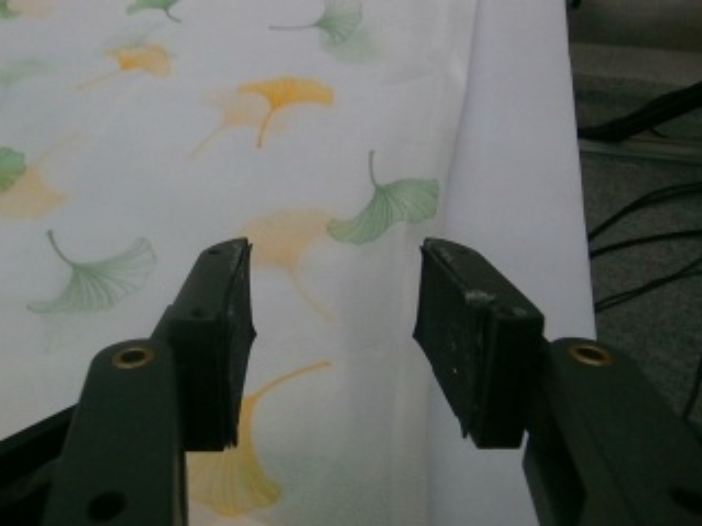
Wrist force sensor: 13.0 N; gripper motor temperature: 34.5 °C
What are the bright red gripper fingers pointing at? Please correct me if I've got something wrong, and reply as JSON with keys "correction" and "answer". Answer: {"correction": "The gripper fingers are black, not bright red.", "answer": "They point over a pale, patterned covering."}
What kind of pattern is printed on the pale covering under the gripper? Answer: Green and yellow ginkgo leaves
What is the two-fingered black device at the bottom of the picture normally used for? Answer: Gripping and picking up objects
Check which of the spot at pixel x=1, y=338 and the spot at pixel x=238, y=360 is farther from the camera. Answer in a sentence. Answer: Looking at the spot at pixel x=1, y=338 and the spot at pixel x=238, y=360, the one further back is the spot at pixel x=1, y=338.
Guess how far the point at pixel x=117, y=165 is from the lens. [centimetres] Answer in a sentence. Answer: Seen from the camera, the point at pixel x=117, y=165 lies at a depth of 24.1 centimetres.
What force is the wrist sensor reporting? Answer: 13.0 N
